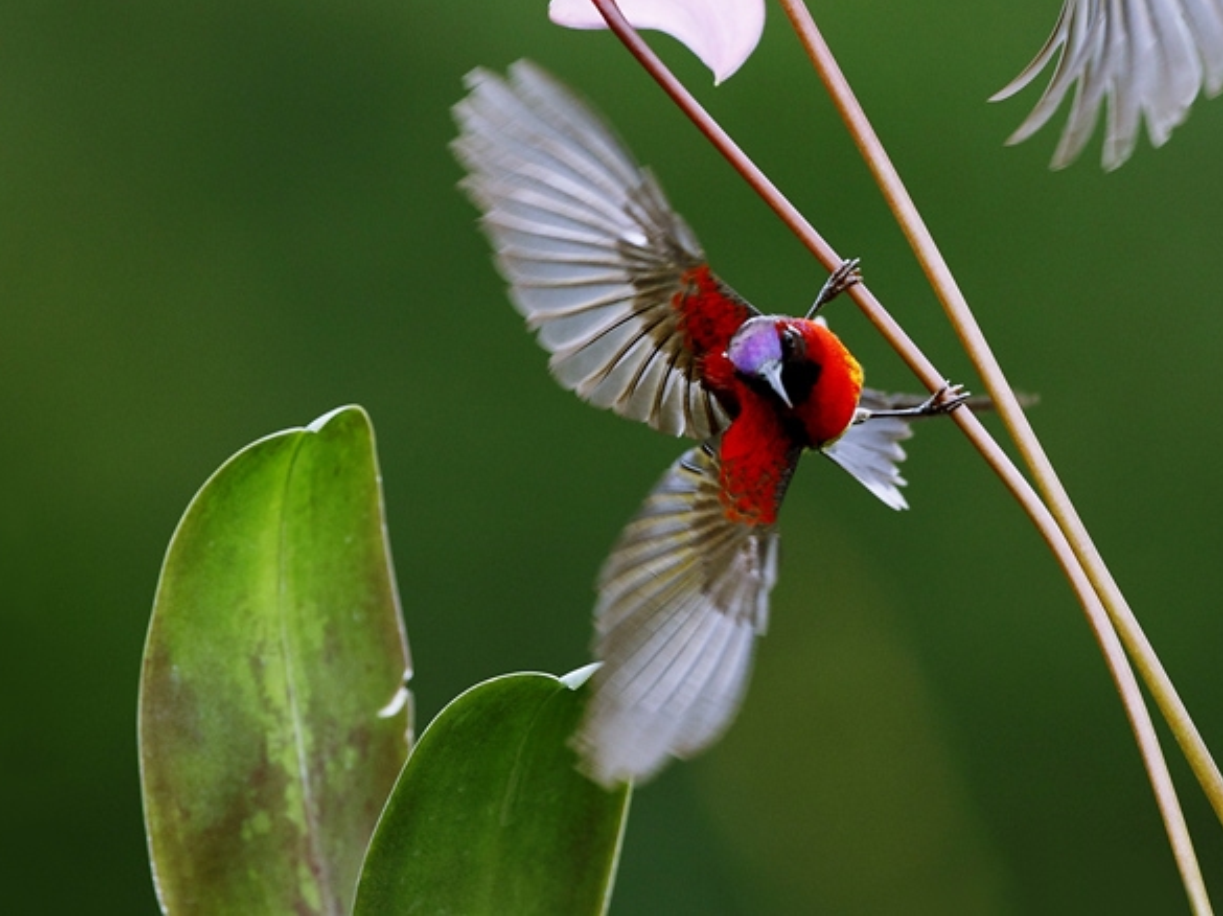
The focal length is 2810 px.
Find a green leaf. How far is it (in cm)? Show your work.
Location: (274, 680)
Edges: (245, 914), (312, 425)
Apparent size = √((312 - 245)² + (914 - 425)²) = 494 px
Real size ≈ 8.8 cm
Distance from the camera = focal length × real size / apparent size = 2810 × 8.8 / 494 = 50.1 cm
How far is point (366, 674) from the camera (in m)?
0.507
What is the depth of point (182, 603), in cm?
49.5
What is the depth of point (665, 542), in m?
0.472
